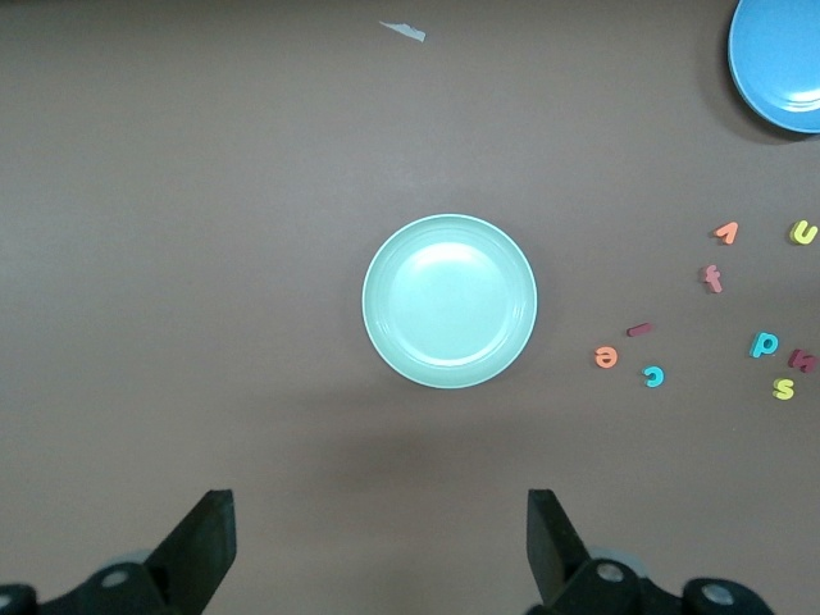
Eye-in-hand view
Prompt: Would a ruler show the green plate seen at 449,300 as wider than 300 mm?
1. No
2. Yes
Response: 1

Prompt: What's the camera depth reading for the green plate seen at 449,300?
1. 374 mm
2. 578 mm
Response: 2

